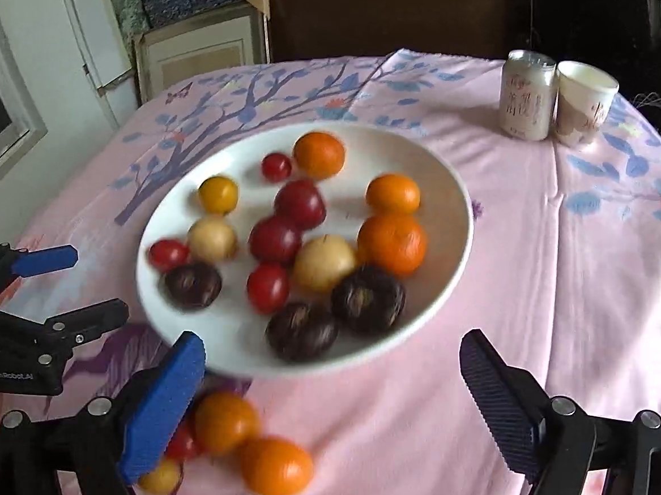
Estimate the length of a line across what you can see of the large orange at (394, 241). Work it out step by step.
Real size ~ 4.4 cm
Edges: (360, 227), (424, 254)
Size in pixels = sqrt((424 - 360)**2 + (254 - 227)**2) = 69 px
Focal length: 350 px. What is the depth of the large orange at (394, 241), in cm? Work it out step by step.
Depth = focal length * real size / size in pixels = 350 * 4.4 / 69 = 22.3 cm
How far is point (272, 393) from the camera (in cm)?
19.9
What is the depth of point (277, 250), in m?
0.230
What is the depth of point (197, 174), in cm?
31.5
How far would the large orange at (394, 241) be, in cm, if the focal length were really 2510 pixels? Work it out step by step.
Depth = focal length * real size / size in pixels = 2510 * 4.4 / 69 = 160.1 cm
